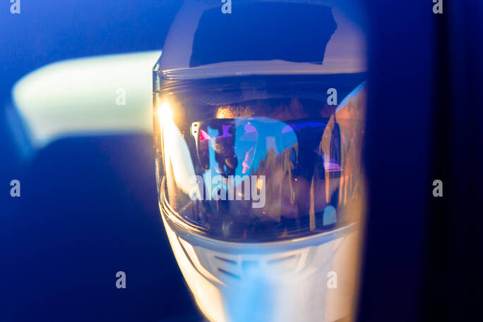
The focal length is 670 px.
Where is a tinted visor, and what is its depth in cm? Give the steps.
Pixel: (260, 153)
Endpoints: (159, 155), (360, 153)
Apparent span = sqrt((360 - 159)**2 + (155 - 153)**2) = 201 px
True span ~ 16.7 cm
Depth = focal length * true span / apparent span = 670 * 16.7 / 201 = 55.7 cm
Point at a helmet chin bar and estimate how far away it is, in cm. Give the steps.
Pixel: (270, 281)
Endpoints: (184, 274), (354, 287)
Apparent span = sqrt((354 - 184)**2 + (287 - 274)**2) = 170 px
True span ~ 14.2 cm
Depth = focal length * true span / apparent span = 670 * 14.2 / 170 = 56.0 cm
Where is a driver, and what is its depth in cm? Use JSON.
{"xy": [233, 266], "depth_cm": 55.6}
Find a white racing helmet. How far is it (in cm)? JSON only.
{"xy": [264, 160], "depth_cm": 55.3}
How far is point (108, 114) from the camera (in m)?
0.578
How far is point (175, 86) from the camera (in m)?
0.557
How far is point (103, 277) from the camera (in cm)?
55.7
